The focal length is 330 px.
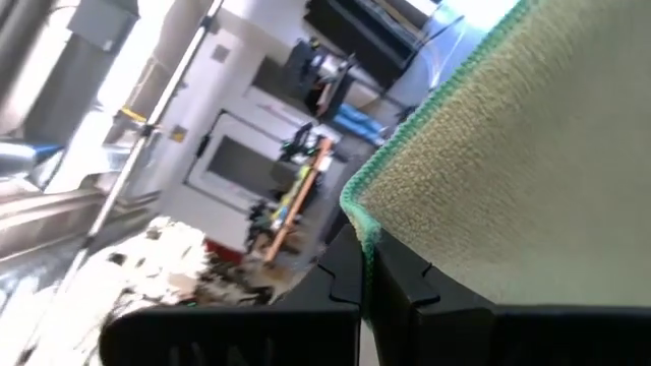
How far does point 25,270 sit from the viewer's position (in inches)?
115.21

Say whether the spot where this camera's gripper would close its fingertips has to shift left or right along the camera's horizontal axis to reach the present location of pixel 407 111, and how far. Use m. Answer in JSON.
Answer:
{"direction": "right", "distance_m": 0.859}

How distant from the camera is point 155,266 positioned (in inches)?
146.01

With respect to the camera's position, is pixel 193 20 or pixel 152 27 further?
pixel 193 20

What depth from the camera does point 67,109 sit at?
8.308 feet

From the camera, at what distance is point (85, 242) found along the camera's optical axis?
3.31 m

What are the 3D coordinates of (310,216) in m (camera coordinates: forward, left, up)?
(3.252, 0.175, -0.291)

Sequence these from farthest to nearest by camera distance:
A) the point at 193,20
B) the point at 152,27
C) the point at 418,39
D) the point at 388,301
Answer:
the point at 418,39, the point at 193,20, the point at 152,27, the point at 388,301

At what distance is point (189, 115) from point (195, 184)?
0.73 meters

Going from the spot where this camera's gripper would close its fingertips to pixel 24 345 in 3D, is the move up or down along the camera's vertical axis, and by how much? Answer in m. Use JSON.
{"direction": "down", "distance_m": 1.373}

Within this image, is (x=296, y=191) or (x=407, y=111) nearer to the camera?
(x=296, y=191)

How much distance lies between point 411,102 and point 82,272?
398.5 cm

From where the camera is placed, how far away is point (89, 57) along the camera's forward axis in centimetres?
249.1

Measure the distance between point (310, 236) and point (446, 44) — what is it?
105.70 inches

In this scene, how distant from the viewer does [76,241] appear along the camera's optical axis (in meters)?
3.30

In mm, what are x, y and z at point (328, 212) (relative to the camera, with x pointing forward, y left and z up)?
(2998, 5, -241)

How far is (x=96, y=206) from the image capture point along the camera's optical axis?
3382 mm

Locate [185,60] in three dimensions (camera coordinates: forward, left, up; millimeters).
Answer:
(3314, 1448, 1277)

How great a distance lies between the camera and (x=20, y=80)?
2.25 meters

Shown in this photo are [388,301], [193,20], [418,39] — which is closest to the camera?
[388,301]

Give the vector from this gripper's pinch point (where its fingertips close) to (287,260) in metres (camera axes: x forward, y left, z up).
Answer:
(2.950, 0.393, -0.671)

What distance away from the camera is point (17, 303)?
9.400 ft

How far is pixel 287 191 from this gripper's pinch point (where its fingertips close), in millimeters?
3223

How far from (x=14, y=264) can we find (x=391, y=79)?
448.0cm

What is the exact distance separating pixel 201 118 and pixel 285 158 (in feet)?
3.18

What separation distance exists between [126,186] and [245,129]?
139.9cm

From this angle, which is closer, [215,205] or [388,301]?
[388,301]
